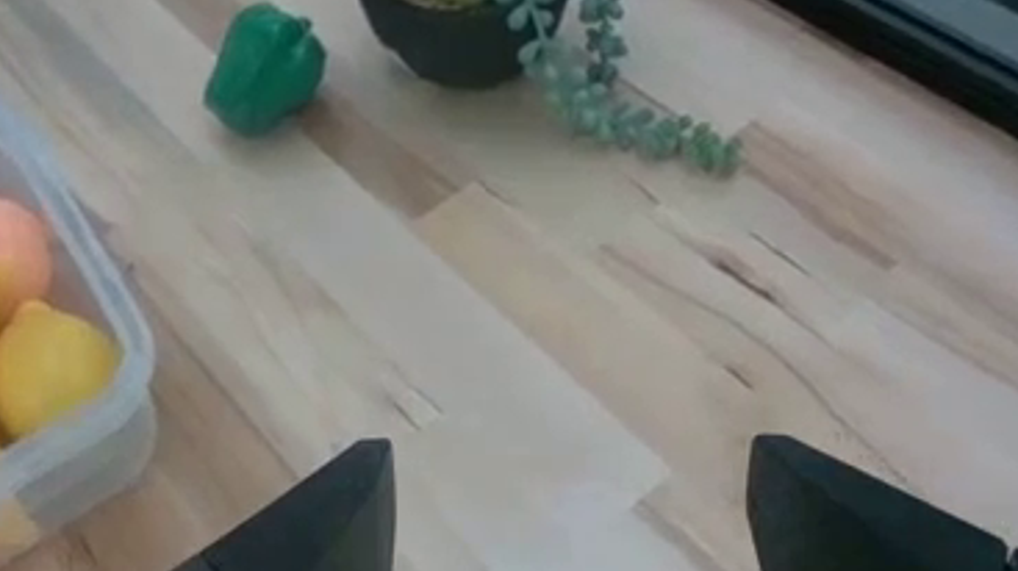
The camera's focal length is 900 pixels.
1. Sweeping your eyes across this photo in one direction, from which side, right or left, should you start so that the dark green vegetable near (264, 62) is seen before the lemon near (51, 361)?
right
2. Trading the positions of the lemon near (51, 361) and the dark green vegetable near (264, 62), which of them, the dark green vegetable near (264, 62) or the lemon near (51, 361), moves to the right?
the lemon
